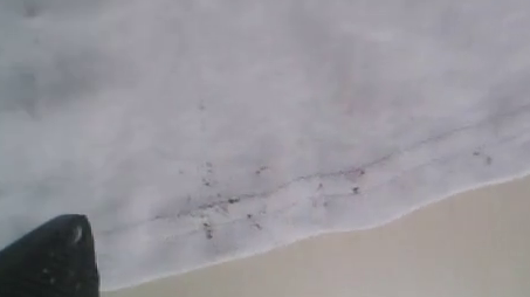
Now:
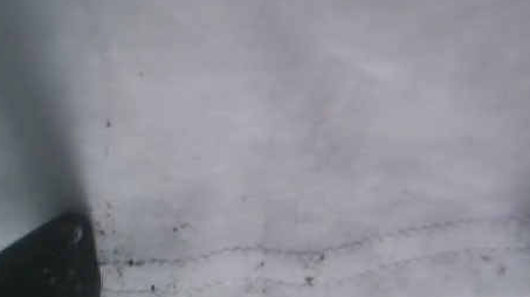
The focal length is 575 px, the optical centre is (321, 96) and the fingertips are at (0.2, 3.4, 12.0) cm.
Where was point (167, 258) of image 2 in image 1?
[256, 193]
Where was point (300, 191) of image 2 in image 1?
[339, 130]
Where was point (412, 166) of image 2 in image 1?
[416, 98]
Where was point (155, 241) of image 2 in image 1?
[245, 183]
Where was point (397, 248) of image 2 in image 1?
[413, 157]
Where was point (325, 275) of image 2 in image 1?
[366, 184]
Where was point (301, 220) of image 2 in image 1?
[343, 150]
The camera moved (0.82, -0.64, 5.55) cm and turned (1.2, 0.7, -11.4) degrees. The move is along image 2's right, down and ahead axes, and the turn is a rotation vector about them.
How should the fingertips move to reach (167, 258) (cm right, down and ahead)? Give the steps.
In image 1: (256, 193)
Lens distortion: small
With the camera's turn undone = (256, 193) rotated by (-1.2, -0.7, 11.4) degrees = (229, 190)
Disparity in y = 190 − 258 = -68 px
Pixels from centre = 190 − 96 = 94 px
Depth = (focal length × move down − pixels from centre × move ahead) / disparity = (575 × (-0.64) − 94 × 5.55) / (-68) = (-368 − 521.7) / (-68) = -889.7 / (-68) = 13.1 cm
Right of the camera = (x − centre x) × depth / focal length = (167 − 321) × 13.1 / 575 = -3.5 cm
Down from the camera = (y − centre y) × depth / focal length = (258 − 96) × 13.1 / 575 = 3.7 cm
Offset = (right, down, depth) − fingertips = (-3.5, 3.7, 13.1) − (0.2, 3.4, 12.0) = (-3.7, 0.3, 1.1) cm
Would the fingertips close on that exact spot? maybe
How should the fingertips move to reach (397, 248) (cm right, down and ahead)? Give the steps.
In image 1: (413, 157)
Lens distortion: small
With the camera's turn undone = (413, 157) rotated by (-1.2, -0.7, 11.4) degrees = (391, 185)
Disparity in y = 185 − 248 = -63 px
Pixels from centre = 185 − 96 = 89 px
Depth = (focal length × move down − pixels from centre × move ahead) / disparity = (575 × (-0.64) − 89 × 5.55) / (-63) = (-368 − 493.95) / (-63) = -861.95 / (-63) = 13.7 cm
Right of the camera = (x − centre x) × depth / focal length = (397 − 321) × 13.7 / 575 = 1.8 cm
Down from the camera = (y − centre y) × depth / focal length = (248 − 96) × 13.7 / 575 = 3.6 cm
Offset = (right, down, depth) − fingertips = (1.8, 3.6, 13.7) − (0.2, 3.4, 12.0) = (1.6, 0.2, 1.7) cm
Would the fingertips close on that exact spot? maybe
